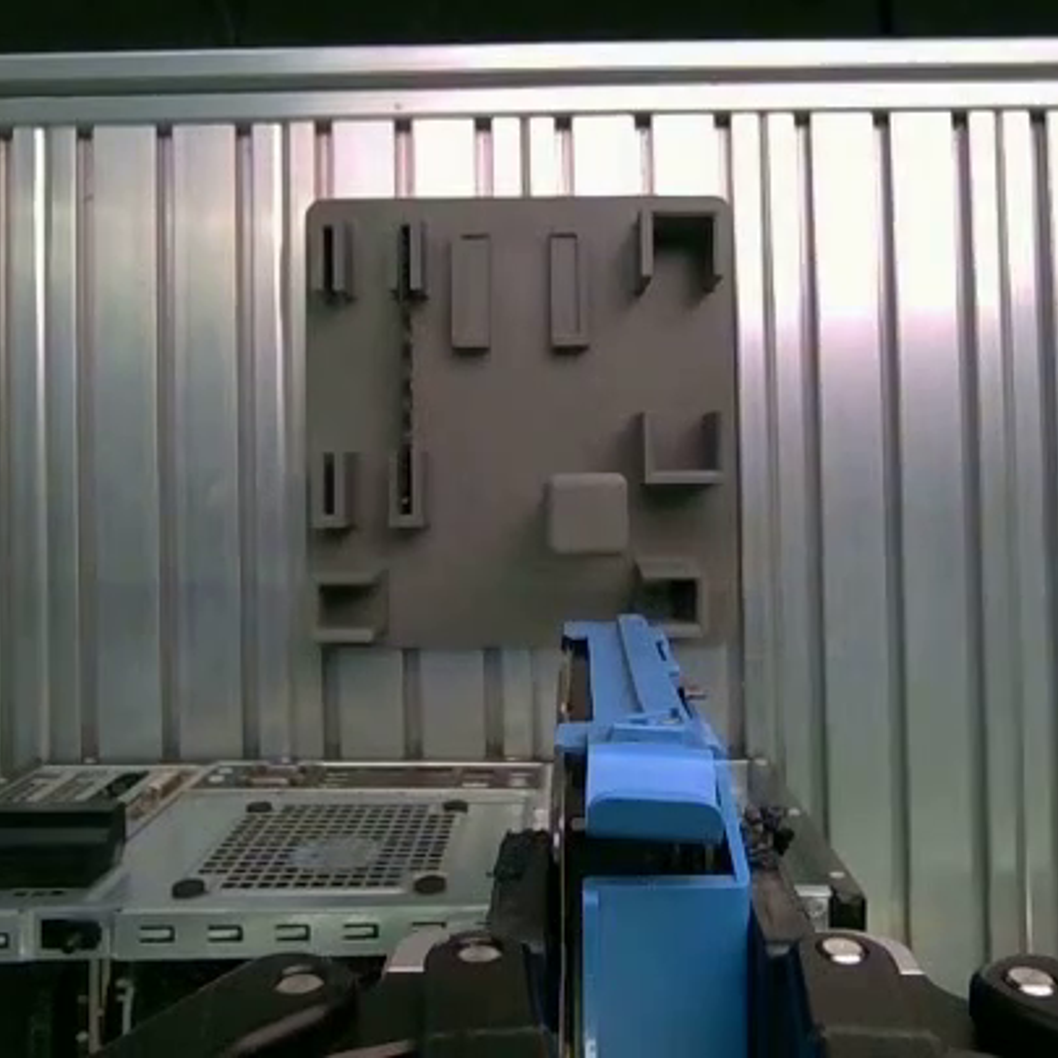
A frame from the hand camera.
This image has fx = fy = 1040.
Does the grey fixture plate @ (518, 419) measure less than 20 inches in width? yes
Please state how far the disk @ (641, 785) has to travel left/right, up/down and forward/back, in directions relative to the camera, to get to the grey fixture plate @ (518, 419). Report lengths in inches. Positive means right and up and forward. [-1.4, 2.2, 14.2]
